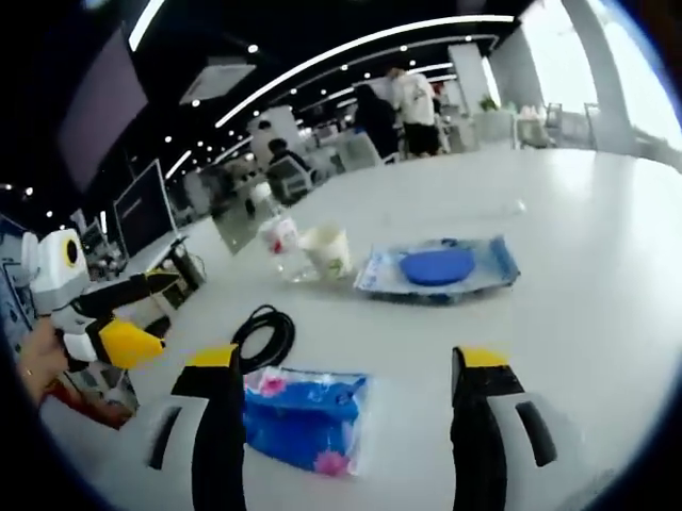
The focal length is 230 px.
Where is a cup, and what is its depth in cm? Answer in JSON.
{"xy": [318, 238], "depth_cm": 33.6}
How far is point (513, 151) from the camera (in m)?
0.68
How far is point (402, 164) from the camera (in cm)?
92.2
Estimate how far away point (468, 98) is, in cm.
365.9
